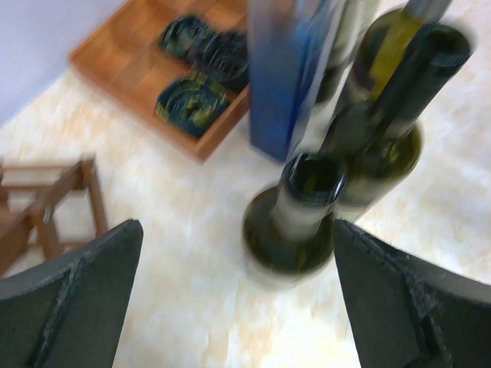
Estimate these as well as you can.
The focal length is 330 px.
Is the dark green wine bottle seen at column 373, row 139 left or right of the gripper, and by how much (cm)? Around 9.8 centimeters to the right.
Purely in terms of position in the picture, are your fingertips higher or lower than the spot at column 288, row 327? In the picture, the fingertips appear higher than the spot at column 288, row 327.
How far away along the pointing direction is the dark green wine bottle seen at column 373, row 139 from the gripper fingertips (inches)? About 3.7 inches.
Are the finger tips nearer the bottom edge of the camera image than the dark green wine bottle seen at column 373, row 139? Yes.
